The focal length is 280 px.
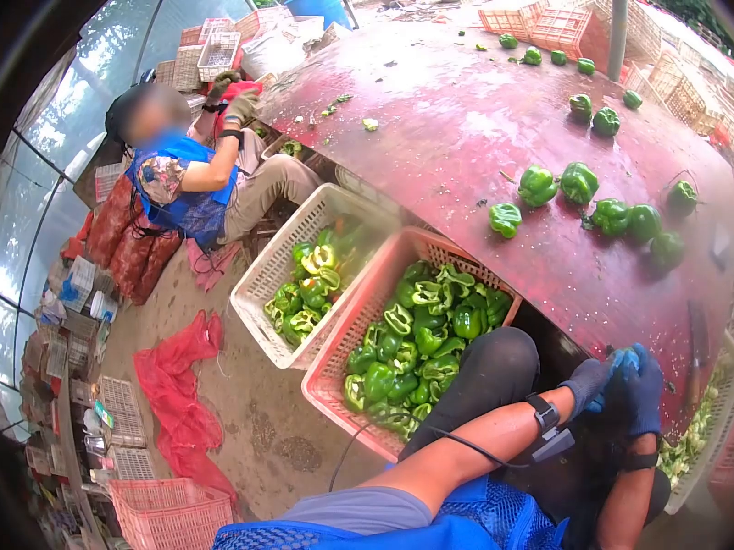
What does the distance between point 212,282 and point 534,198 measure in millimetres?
1442

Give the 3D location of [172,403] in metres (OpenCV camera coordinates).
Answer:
(-0.908, 0.585, 0.975)

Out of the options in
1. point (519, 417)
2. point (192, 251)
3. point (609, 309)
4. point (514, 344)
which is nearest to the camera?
point (519, 417)

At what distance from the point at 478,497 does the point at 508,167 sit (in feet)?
2.28

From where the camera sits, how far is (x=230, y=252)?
137.6 cm

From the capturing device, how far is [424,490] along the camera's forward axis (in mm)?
225

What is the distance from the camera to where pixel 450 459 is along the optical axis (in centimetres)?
26.8

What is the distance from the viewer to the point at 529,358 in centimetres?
33.0

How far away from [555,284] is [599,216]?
0.653 ft

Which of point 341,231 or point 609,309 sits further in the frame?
point 341,231

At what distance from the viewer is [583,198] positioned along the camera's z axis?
471 mm

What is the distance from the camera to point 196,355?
1095mm

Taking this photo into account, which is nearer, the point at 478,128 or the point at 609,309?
the point at 609,309

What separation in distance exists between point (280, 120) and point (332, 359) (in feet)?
3.46

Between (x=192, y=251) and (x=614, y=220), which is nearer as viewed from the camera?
(x=614, y=220)

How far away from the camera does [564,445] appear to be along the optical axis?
26.3cm

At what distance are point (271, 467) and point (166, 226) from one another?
968mm

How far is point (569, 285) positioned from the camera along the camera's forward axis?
45.3 cm

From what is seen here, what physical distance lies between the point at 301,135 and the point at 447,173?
2.048 feet

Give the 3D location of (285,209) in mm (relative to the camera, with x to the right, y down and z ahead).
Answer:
(-412, -332, 1354)

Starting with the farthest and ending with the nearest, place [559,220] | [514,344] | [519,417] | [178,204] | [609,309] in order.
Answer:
[178,204] → [559,220] → [609,309] → [514,344] → [519,417]

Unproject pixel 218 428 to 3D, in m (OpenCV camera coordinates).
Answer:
(-0.634, 0.636, 0.936)

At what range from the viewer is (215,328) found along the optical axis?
3.749 feet
